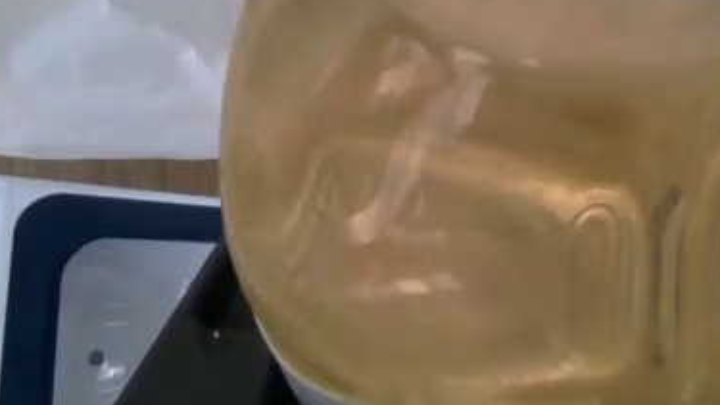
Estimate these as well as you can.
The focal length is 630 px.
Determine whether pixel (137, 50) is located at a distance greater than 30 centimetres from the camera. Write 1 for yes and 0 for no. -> 0
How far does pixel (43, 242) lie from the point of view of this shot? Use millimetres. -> 221 millimetres
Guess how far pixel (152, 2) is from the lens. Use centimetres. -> 17.7 centimetres
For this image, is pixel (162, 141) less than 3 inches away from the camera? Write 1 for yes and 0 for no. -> 0
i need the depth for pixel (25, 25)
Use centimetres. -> 16.3 centimetres
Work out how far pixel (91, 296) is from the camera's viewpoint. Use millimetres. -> 228 millimetres
